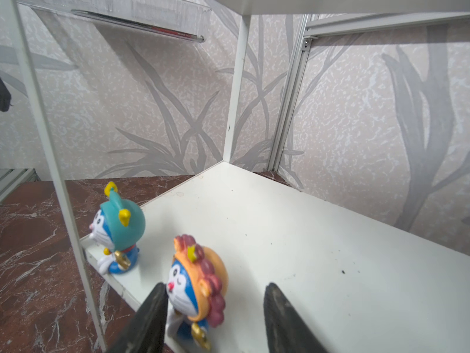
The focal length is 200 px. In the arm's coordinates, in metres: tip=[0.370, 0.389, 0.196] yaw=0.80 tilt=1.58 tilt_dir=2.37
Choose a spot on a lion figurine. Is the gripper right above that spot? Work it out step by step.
Lion figurine: at (198, 284)
Spot straight below the gripper: (211, 291)
Error right in the picture ≈ -0.007 m
Error up in the picture ≈ -0.008 m (measured parallel to the ground, though from here the point appears above the landing spot)
Picture right, in the arm's axes = (cos(yaw), sin(yaw)) = (cos(0.80), sin(0.80)) = (0.697, 0.717)
Picture up, in the arm's axes = (-sin(yaw), cos(yaw)) = (-0.717, 0.697)
Move = error right × picture right + error up × picture up = -0.007 × (0.697, 0.717) + (-0.008) × (-0.717, 0.697) = (0.001, -0.011) m
Target = tip + move = (0.370, 0.389) + (0.001, -0.011) = (0.371, 0.378) m
Length of the move = √(0.001² + (-0.011)²) = 0.011 m
Lined up (within 0.02 m)? 0.011 < 0.02, so yes
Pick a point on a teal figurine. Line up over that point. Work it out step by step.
Teal figurine: at (118, 232)
Spot straight below the gripper: (211, 291)
Error right in the picture ≈ -0.051 m
Error up in the picture ≈ 0.022 m
Picture right, in the arm's axes = (cos(yaw), sin(yaw)) = (cos(0.80), sin(0.80)) = (0.697, 0.717)
Picture up, in the arm's axes = (-sin(yaw), cos(yaw)) = (-0.717, 0.697)
Move = error right × picture right + error up × picture up = -0.051 × (0.697, 0.717) + 0.022 × (-0.717, 0.697) = (-0.051, -0.021) m
Target = tip + move = (0.370, 0.389) + (-0.051, -0.021) = (0.319, 0.368) m
Length of the move = √((-0.051)² + (-0.021)²) = 0.055 m
Lined up before the move (within 0.02 m)? 0.055 ≥ 0.02, so no
